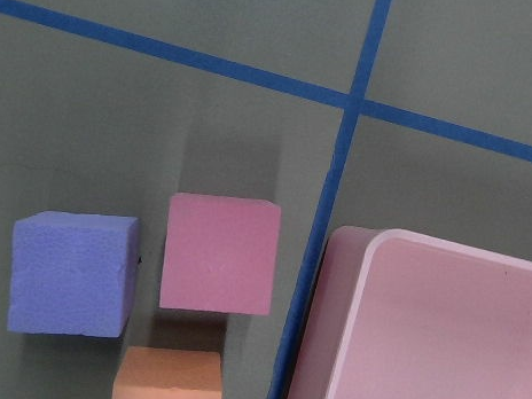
If a spotlight sweeping sideways lit the pink cube near column 221, row 237 first and then the purple cube near column 73, row 260, which way was it moving, left or right? Answer in JSON. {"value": "left"}
Would it be a mistake to describe the purple cube near column 73, row 260 as being to the right of the pink cube near column 221, row 237 in this photo? Answer in JSON. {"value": "yes"}
If the goal is to get the pink tray near column 451, row 359 farther from the photo's vertical midline, should I tap its right or left side? Answer in JSON. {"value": "left"}
